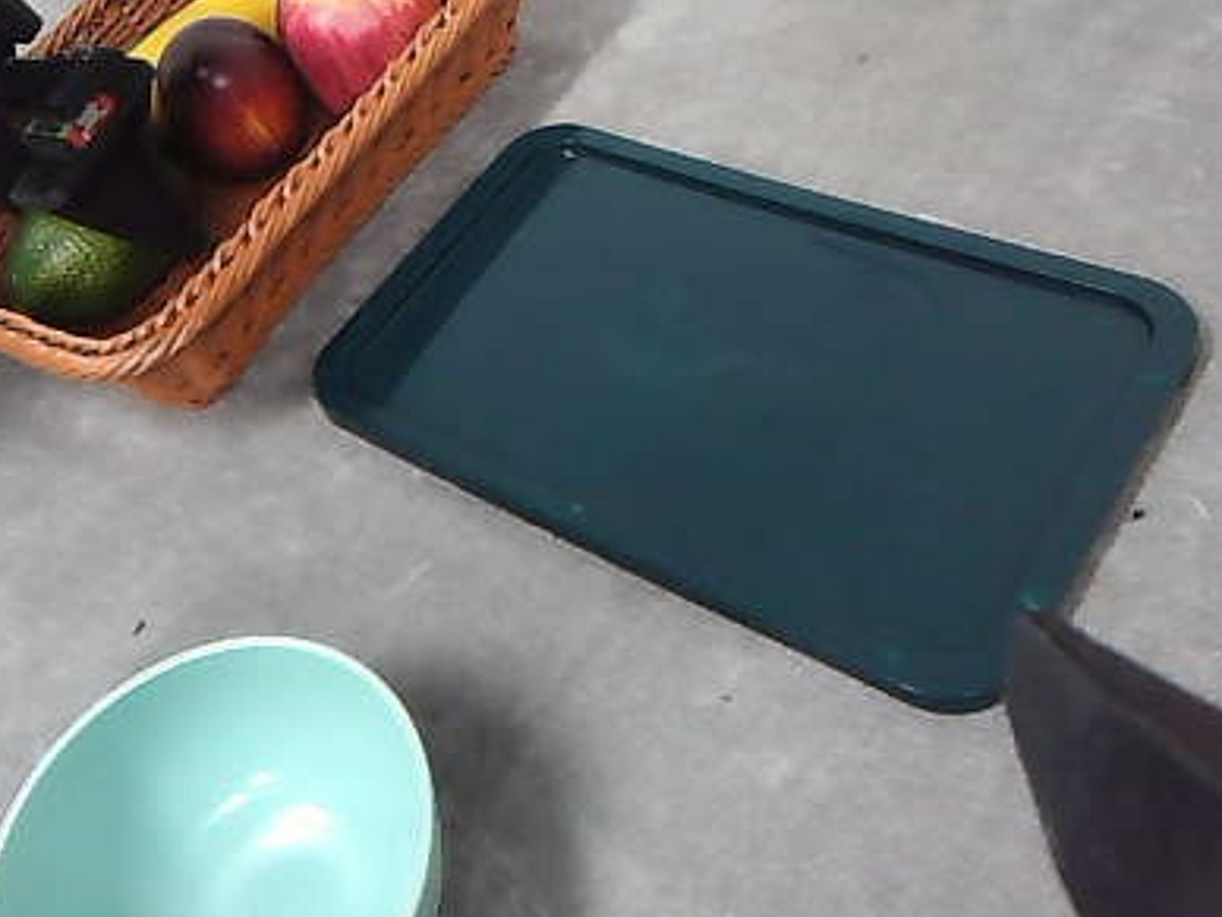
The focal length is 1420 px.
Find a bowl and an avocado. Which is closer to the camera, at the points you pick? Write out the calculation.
Bowl: pixel (209, 877), depth ≈ 40.1 cm
Avocado: pixel (83, 266), depth ≈ 54.3 cm
Comparison: 40.1 < 54.3
Answer: bowl
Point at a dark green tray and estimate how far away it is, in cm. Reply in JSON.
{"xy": [760, 389], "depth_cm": 47.0}
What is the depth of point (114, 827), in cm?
39.2
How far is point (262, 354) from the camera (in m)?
0.548
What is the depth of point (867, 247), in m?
0.499
